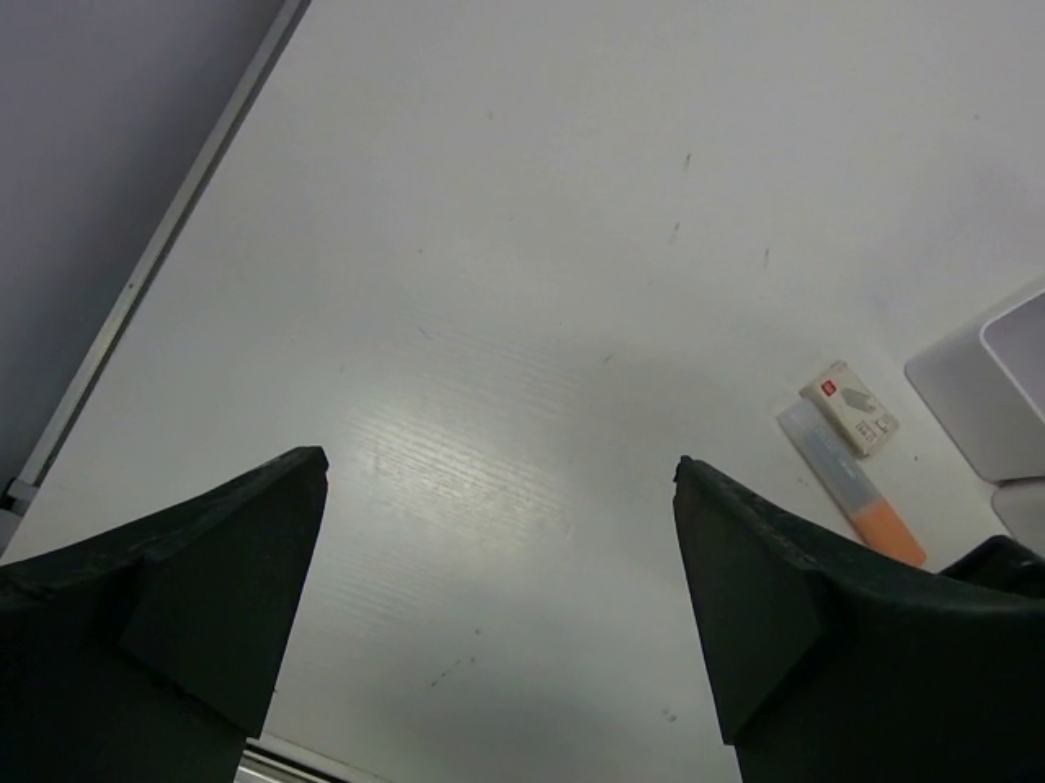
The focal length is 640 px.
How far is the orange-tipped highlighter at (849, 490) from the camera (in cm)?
37.5
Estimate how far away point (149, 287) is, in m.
0.41
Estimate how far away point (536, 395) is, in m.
0.40
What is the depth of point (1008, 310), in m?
0.35
